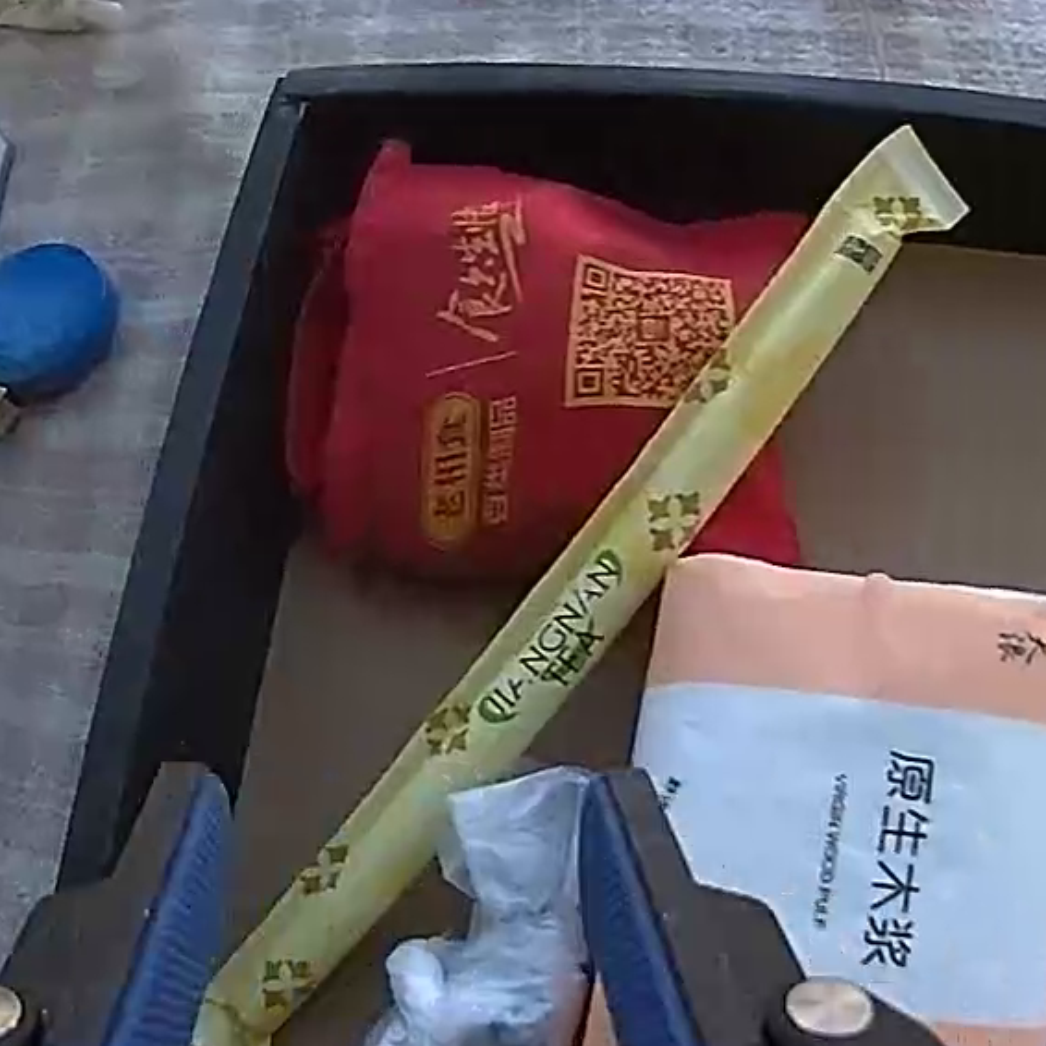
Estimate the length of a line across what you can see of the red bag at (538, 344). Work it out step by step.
Actual size ≈ 9.0 cm
Endpoints: (496, 579), (567, 188)
Size in the image = √((567 − 496)² + (579 − 188)²) = 397 px
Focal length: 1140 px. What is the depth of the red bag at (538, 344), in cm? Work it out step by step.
Distance from the camera = focal length × actual size / size in the image = 1140 × 9.0 / 397 = 25.8 cm
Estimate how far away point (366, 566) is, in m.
0.271
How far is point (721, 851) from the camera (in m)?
0.183
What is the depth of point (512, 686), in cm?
22.1
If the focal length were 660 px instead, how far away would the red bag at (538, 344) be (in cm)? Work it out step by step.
Distance from the camera = focal length × actual size / size in the image = 660 × 9.0 / 397 = 15.0 cm
